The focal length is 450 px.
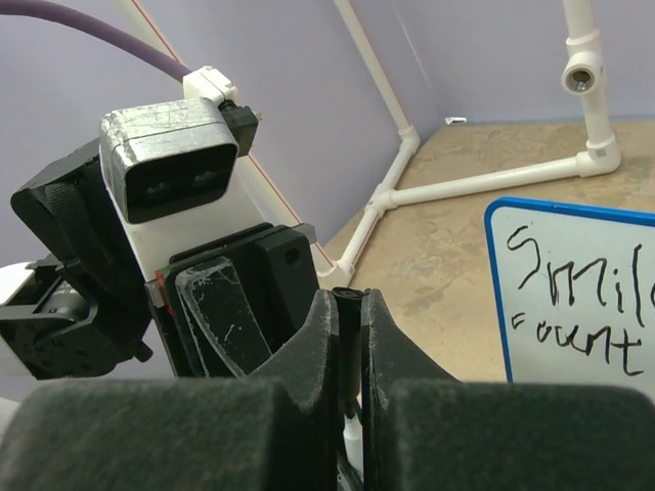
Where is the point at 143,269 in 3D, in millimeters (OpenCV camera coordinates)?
(-74, 10, 184)

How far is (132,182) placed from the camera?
0.499 ft

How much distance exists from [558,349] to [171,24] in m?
0.643

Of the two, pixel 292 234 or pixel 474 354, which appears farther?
pixel 474 354

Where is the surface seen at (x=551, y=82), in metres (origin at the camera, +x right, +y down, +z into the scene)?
(0.364, -0.265, 0.698)

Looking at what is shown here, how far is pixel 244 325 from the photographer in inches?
7.01

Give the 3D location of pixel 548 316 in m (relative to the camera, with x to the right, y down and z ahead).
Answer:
(0.154, 0.049, 0.298)

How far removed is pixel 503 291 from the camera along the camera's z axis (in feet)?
1.062

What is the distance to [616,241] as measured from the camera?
0.234 metres

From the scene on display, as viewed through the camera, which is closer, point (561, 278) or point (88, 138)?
point (561, 278)

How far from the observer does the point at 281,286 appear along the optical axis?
18.7cm

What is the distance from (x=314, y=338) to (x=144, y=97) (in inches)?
25.34

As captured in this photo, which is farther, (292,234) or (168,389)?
(292,234)

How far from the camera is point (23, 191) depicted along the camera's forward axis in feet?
0.752

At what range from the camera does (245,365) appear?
177 millimetres

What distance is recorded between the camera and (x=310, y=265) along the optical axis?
0.645 feet

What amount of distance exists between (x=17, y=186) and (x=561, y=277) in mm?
634

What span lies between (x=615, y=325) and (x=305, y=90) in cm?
64.1

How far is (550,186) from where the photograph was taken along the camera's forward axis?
59.6 cm

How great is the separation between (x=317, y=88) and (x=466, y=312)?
1.567ft

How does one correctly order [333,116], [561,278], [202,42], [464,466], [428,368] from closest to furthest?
[464,466], [428,368], [561,278], [202,42], [333,116]

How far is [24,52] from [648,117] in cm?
83.9

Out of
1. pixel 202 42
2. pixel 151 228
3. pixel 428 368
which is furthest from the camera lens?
pixel 202 42
